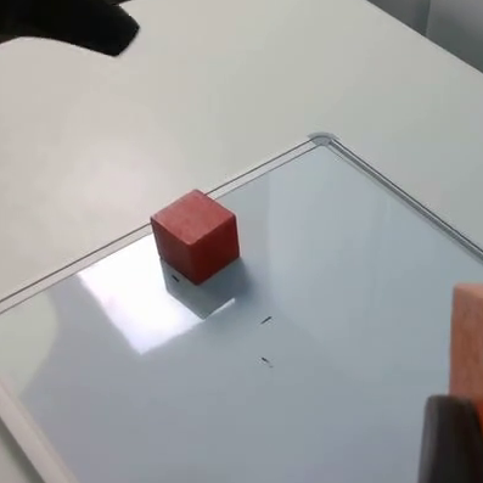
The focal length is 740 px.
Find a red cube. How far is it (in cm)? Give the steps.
Location: (195, 230)
Edge pixels: (163, 259), (231, 212)
Span in pixels = √((231 − 163)² + (259 − 212)²) = 83 px
Real span ≈ 7.3 cm
Depth = focal length × real span / span in pixels = 740 × 7.3 / 83 = 65.1 cm
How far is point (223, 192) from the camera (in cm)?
70.0
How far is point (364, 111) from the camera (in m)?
0.808
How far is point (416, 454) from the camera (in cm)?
52.8
